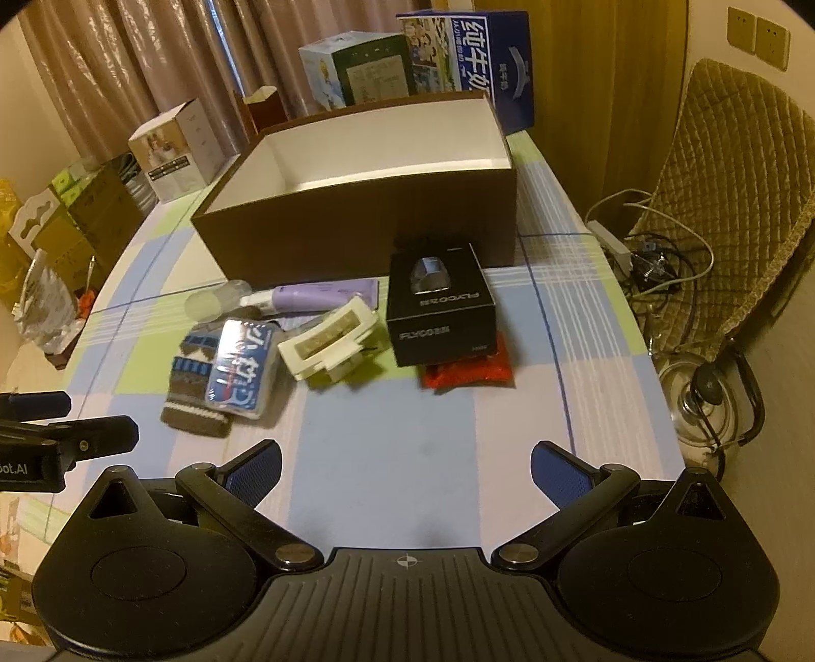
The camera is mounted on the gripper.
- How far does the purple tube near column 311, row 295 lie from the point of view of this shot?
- Somewhere near 0.387 meters.
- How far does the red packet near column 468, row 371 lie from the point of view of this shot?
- Somewhere near 0.302 meters.
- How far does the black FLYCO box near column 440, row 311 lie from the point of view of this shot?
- Somewhere near 0.268 meters.
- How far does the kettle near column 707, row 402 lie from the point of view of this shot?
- Somewhere near 0.356 meters.
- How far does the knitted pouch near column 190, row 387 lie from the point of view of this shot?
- Somewhere near 0.331 meters.
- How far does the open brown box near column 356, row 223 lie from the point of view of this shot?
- Somewhere near 0.355 meters.
